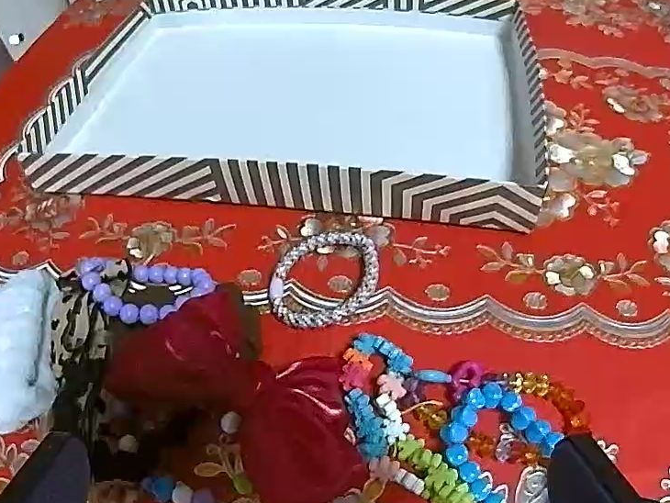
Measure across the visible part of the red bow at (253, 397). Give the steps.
Actual span ≈ 10.7 cm
Edge pixels: (153, 325), (364, 478)
Span in pixels = √((364 − 153)² + (478 − 325)²) = 261 px
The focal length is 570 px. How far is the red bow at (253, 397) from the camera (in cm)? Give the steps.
Depth = focal length × actual span / span in pixels = 570 × 10.7 / 261 = 23.4 cm
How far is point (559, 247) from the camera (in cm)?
29.0
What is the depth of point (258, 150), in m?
0.353
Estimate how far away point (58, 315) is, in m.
0.252
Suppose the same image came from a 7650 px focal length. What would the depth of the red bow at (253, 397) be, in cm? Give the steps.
Depth = focal length × actual span / span in pixels = 7650 × 10.7 / 261 = 313.6 cm
